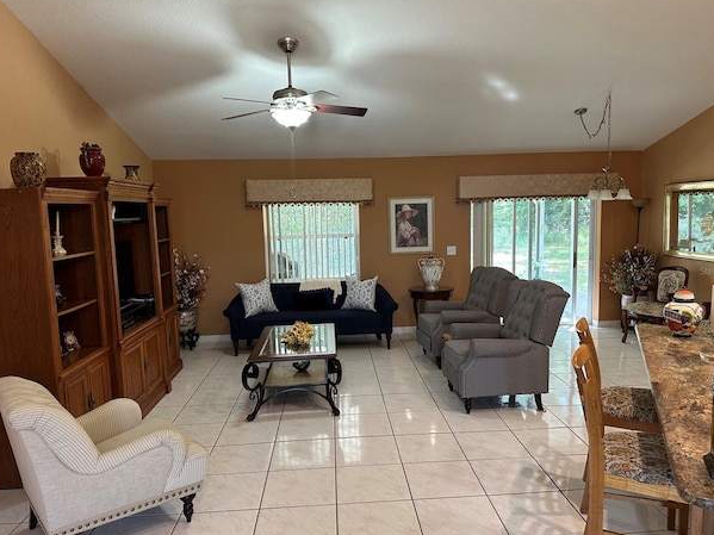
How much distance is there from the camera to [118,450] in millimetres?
2526

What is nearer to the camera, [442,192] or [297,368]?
[297,368]

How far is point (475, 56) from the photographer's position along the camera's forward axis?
4.35 m

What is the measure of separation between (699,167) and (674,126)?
0.65 m

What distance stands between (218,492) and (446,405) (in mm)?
2057

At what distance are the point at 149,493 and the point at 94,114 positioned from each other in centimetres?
382

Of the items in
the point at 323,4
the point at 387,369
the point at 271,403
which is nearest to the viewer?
the point at 323,4

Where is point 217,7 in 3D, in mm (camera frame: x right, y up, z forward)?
(-992, 1850, 3632)

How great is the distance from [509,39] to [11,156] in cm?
384

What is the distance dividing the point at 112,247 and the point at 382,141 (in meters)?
3.57

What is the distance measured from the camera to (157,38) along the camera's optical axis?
401cm

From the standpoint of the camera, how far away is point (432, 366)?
548 cm

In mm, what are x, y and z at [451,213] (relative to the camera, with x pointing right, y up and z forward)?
(1295, 737, 6953)

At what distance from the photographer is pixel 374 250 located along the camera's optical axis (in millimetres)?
6964

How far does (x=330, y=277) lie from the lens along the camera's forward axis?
276 inches

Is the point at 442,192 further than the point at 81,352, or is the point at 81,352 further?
the point at 442,192

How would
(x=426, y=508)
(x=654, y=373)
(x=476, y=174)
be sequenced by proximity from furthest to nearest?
(x=476, y=174) → (x=426, y=508) → (x=654, y=373)

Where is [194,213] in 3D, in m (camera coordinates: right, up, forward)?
(-2.15, 0.71, 6.75)

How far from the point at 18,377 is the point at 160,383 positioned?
183 centimetres

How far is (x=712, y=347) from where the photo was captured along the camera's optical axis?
8.77 ft

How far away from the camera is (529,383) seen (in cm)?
414

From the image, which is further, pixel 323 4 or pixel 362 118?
pixel 362 118

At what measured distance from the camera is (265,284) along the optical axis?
6.45 meters
